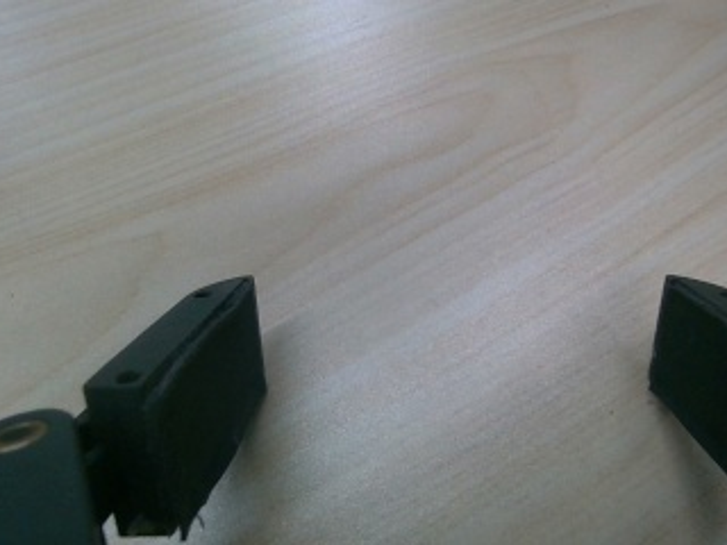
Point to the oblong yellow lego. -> not in frame
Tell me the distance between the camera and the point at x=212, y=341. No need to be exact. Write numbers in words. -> three inches
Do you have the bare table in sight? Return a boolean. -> true
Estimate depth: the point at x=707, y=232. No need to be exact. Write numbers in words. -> four inches
